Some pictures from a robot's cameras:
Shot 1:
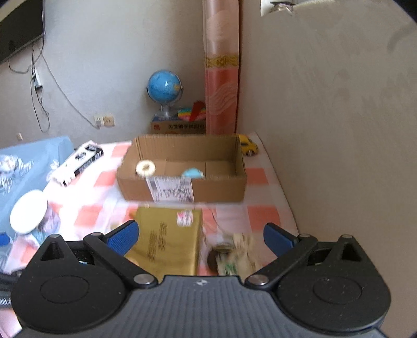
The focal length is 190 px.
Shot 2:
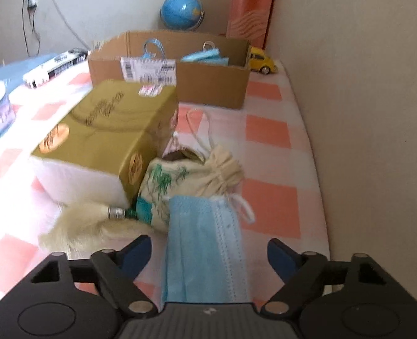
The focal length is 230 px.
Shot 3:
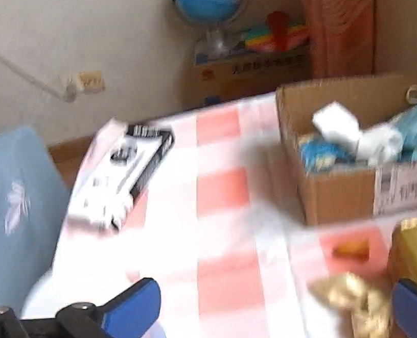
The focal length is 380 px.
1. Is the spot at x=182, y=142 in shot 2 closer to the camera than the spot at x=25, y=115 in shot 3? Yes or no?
Yes.
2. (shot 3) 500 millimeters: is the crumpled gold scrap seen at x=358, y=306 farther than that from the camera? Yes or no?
No.
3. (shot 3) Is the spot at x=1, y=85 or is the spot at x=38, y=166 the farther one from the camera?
spot at x=1, y=85
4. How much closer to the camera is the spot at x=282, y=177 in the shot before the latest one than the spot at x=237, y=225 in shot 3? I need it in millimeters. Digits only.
131
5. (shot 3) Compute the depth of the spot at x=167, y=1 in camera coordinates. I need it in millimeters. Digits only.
1159
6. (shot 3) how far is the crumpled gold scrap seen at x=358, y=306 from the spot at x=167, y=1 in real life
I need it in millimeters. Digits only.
1143
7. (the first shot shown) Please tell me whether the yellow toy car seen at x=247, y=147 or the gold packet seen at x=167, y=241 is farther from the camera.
yellow toy car
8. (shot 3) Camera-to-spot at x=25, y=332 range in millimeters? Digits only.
80
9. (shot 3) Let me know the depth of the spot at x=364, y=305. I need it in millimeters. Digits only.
245
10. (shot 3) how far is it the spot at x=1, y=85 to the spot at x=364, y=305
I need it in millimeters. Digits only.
1464
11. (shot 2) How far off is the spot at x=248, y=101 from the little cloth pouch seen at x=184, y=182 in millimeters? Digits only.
197
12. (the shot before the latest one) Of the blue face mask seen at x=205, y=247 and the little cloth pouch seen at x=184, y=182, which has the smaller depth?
blue face mask
